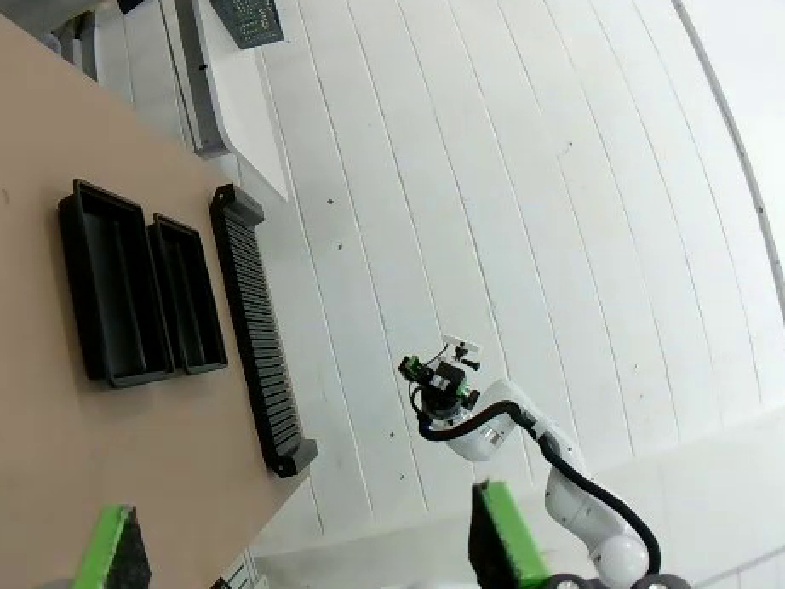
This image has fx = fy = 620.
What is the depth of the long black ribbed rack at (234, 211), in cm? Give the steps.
Actual size ≈ 46.8 cm
Opposite edges: (228, 186), (294, 473)
Apparent size = √((294 − 228)² + (473 − 186)²) = 294 px
Distance from the camera = focal length × actual size / apparent size = 620 × 46.8 / 294 = 98.7 cm
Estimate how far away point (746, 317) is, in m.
1.84
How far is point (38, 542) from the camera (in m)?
0.38
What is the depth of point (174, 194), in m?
0.82
